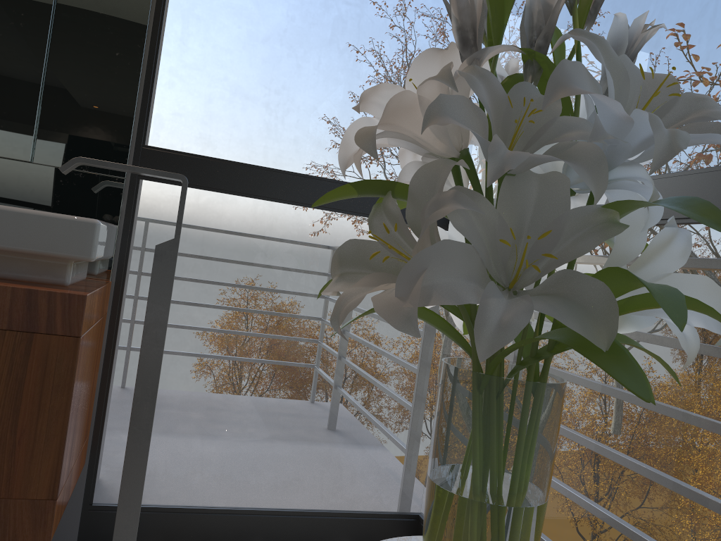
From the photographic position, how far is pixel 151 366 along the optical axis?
1423 millimetres

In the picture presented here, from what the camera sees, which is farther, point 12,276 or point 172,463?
point 172,463

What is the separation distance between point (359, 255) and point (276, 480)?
609 centimetres

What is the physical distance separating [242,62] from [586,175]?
397cm

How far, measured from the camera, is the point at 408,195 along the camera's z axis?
67 cm

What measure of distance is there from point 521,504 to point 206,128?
12.4 ft

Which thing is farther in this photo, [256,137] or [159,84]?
[256,137]

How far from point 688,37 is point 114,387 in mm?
8435

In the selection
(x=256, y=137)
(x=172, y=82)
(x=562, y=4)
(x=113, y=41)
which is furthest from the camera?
(x=256, y=137)

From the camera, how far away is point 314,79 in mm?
4376

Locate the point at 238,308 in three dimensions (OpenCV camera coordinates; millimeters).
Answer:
(-1508, 551, 7706)

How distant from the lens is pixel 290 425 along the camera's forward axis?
7.28 metres

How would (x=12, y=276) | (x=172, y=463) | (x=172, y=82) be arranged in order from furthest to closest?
(x=172, y=463) > (x=172, y=82) > (x=12, y=276)

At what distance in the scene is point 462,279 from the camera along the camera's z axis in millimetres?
587

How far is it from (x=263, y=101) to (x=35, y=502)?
3.40 m

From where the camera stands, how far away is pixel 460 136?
2.25ft

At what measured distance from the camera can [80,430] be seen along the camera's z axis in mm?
1424

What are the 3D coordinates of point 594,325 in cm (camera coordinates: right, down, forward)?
(21, 5, 55)

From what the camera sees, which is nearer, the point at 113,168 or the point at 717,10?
the point at 113,168

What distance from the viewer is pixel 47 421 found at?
1.20 metres

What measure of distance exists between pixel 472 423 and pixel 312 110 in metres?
3.94

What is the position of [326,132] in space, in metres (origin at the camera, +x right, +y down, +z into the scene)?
(-0.24, -0.93, 4.41)

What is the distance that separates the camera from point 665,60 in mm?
3263
